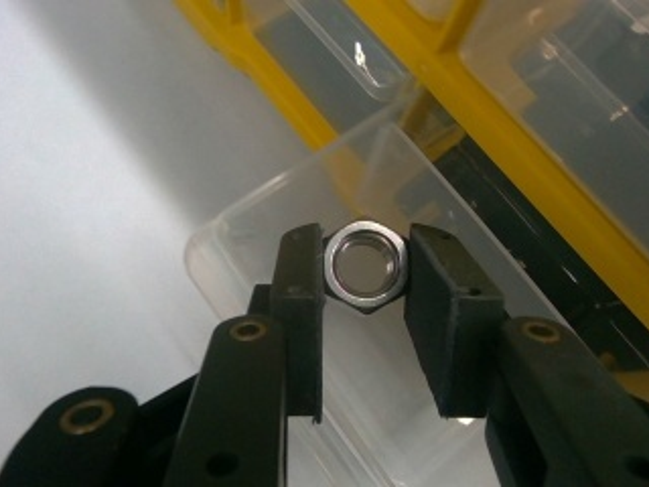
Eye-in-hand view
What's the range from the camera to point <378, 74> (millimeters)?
Approx. 150 millimeters
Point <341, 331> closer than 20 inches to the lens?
Yes
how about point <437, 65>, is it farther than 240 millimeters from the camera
No
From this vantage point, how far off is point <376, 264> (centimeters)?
Approx. 9.3 centimeters
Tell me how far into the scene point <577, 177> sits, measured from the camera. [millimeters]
Approx. 122 millimeters
